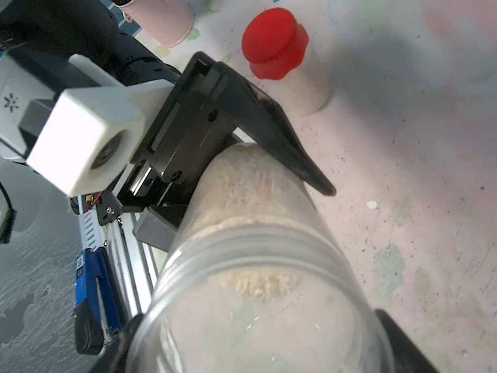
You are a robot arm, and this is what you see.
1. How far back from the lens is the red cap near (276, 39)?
33.1 cm
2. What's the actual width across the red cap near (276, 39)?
6.2 cm
